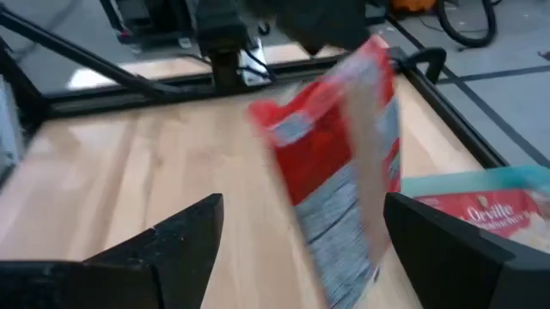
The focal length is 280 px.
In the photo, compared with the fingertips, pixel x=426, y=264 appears lower.
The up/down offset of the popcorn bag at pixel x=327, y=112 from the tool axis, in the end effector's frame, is 3.3 centimetres up.
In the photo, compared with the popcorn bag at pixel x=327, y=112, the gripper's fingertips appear lower.
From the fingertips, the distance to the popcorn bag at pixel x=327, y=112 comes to 3.9 centimetres.
